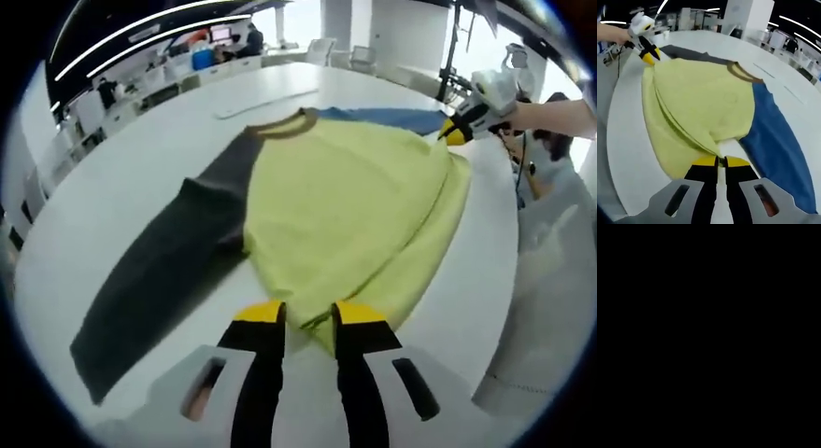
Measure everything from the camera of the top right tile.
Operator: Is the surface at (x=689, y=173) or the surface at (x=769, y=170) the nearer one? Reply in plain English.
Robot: The closer one is the surface at (x=689, y=173).
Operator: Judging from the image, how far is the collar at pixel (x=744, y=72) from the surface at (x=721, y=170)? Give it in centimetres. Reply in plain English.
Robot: I get 29.6 cm.
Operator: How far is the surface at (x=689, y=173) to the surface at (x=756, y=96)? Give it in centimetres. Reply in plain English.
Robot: Around 22.1 cm.
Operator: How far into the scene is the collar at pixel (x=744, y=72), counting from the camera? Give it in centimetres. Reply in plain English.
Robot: Maybe 29.7 cm.
